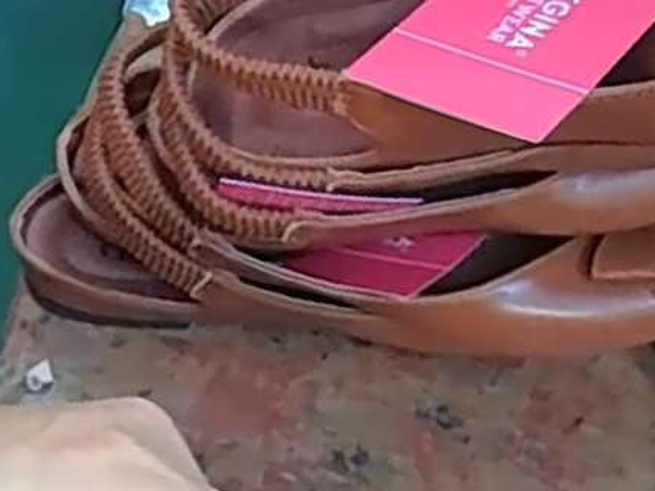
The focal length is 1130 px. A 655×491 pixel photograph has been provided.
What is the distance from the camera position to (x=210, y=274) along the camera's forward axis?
1.183 ft

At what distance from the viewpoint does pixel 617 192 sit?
0.344 m

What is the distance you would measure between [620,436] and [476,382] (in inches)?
2.07

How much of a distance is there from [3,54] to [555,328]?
1.244 metres

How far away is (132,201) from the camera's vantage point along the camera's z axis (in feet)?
1.183

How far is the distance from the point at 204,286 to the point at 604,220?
0.416ft

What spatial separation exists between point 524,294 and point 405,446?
73 millimetres

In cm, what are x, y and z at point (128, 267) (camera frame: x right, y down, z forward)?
(-7.2, 0.8, 40.6)

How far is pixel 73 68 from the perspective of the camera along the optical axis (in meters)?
1.420

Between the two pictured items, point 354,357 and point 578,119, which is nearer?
point 578,119

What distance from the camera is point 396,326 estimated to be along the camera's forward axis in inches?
14.98

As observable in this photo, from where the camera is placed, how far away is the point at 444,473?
0.389 meters

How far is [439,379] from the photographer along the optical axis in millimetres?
410

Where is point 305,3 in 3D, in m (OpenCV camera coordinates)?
(-0.007, -0.075, 0.347)

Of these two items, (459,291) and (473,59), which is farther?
(459,291)

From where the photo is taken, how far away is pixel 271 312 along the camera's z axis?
37.8cm

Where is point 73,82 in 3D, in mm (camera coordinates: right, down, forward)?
(-323, -207, 1418)

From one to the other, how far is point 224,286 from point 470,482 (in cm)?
10.9

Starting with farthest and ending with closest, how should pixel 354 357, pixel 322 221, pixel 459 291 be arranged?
pixel 354 357, pixel 459 291, pixel 322 221

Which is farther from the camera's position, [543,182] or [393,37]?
[543,182]

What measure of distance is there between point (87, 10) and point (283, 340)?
1.098m

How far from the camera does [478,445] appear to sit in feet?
1.302

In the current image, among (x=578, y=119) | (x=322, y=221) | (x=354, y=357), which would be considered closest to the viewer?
(x=578, y=119)
